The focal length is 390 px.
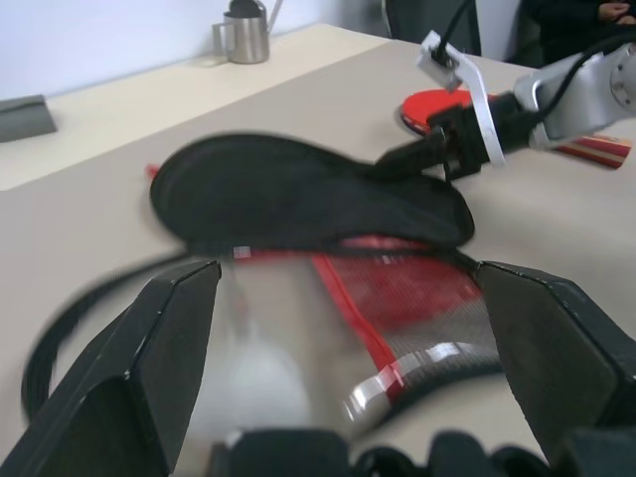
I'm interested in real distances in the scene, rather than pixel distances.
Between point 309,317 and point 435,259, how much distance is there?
0.103 m

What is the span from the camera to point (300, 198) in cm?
34.0

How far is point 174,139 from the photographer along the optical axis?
16.97 inches

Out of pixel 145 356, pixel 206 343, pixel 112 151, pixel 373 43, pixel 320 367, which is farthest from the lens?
pixel 373 43

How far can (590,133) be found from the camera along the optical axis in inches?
10.88

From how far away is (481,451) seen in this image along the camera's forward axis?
51 millimetres

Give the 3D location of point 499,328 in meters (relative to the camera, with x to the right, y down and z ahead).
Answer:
(0.043, 0.020, 0.092)

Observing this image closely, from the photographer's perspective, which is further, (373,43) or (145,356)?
(373,43)

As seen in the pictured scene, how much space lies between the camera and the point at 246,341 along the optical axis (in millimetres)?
234

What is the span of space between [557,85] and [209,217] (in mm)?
278

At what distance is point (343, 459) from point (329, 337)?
19.2cm

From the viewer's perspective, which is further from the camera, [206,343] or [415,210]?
[415,210]

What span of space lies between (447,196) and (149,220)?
0.828 ft

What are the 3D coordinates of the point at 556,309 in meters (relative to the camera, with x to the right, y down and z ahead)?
(0.044, 0.012, 0.072)

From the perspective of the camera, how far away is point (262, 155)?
0.385m

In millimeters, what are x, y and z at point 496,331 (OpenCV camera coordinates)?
(43, 21, 94)

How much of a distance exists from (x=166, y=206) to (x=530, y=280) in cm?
30.4

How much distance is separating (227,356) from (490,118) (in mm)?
247

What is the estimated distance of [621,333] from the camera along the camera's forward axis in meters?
0.065

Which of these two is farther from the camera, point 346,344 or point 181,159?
point 181,159

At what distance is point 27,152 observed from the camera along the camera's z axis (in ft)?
1.370

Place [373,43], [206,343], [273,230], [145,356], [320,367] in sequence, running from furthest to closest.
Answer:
1. [373,43]
2. [273,230]
3. [320,367]
4. [206,343]
5. [145,356]

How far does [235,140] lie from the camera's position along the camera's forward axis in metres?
0.405
